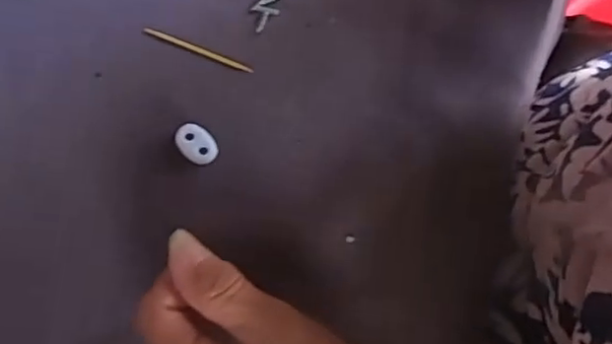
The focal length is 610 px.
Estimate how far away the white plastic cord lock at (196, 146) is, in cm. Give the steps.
Edges: (179, 127), (213, 161)
Actual size ≈ 2.4 cm
Apparent size = sqrt((213 - 179)^2 + (161 - 127)^2) = 48 px
Distance from the camera = focal length * actual size / apparent size = 610 * 2.4 / 48 = 30.5 cm
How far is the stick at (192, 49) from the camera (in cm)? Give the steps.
Edges: (143, 28), (253, 72)
Actual size ≈ 6.2 cm
Apparent size = sqrt((253 - 143)^2 + (72 - 28)^2) = 118 px
Distance from the camera = focal length * actual size / apparent size = 610 * 6.2 / 118 = 32.1 cm
